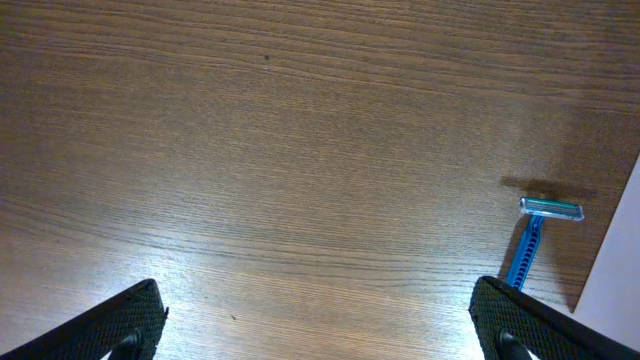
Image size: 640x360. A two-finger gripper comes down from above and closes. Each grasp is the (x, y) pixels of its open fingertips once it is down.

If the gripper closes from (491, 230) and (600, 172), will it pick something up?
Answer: No

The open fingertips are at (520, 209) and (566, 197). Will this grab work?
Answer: No

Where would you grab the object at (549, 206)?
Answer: [[535, 223], [550, 182]]

